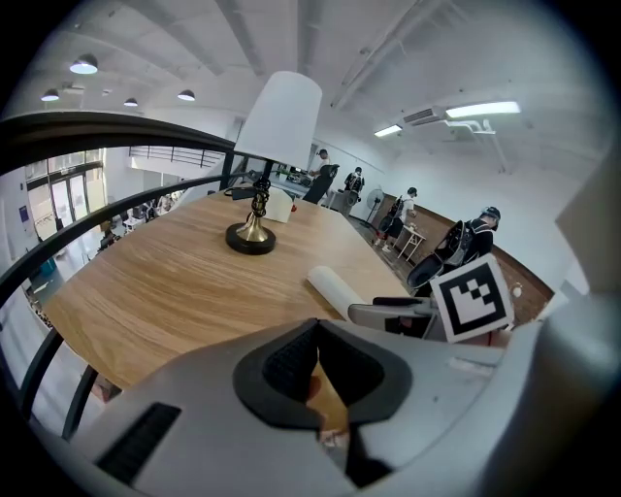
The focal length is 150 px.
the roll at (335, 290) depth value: 0.3 m
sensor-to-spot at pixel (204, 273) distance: 0.2 m
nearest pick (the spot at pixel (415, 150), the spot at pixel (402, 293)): the spot at pixel (402, 293)
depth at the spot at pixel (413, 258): 3.3 m
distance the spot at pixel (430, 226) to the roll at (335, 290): 4.0 m
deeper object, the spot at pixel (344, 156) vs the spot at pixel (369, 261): the spot at pixel (344, 156)
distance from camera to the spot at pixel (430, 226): 3.0 m
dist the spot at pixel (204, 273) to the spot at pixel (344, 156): 5.5 m
